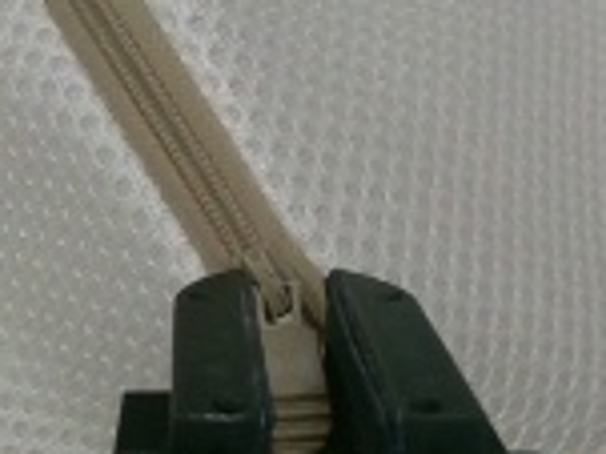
the surface at (499, 94) distance to camera - 0.160 m
the surface at (371, 46) distance to camera - 0.148 m
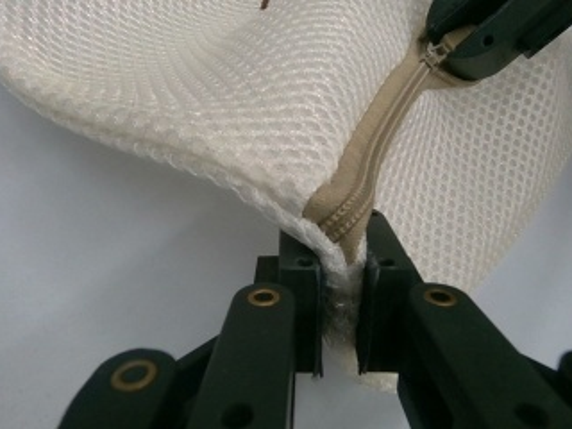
the surface at (99, 84) distance to camera - 0.098 m
the surface at (27, 226) distance to camera - 0.107 m
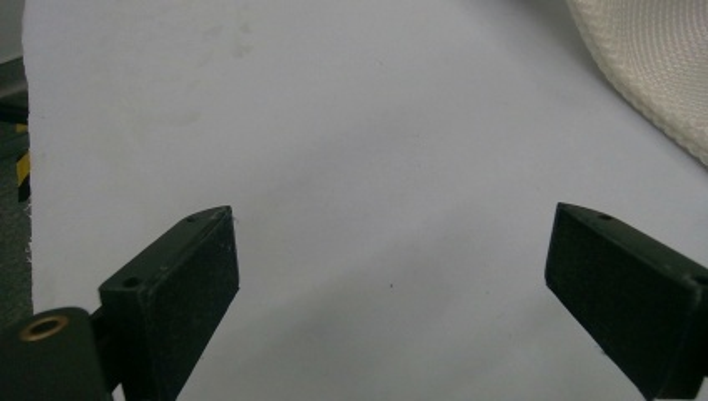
the surface at (434, 279) distance to camera - 0.133 m
the surface at (541, 236) distance to camera - 0.139 m
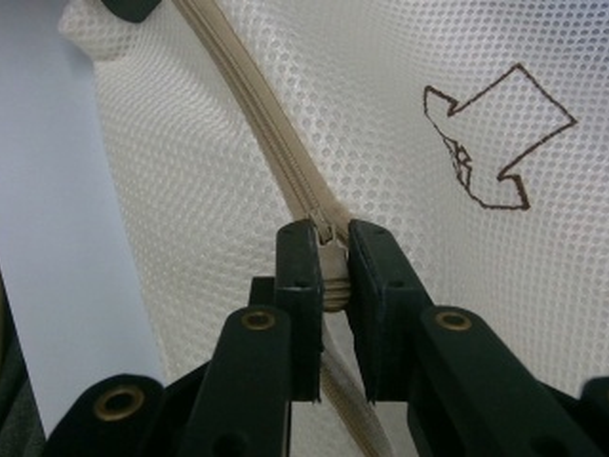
the surface at (98, 58) distance to camera - 0.182 m
the surface at (373, 317) distance to camera - 0.077 m
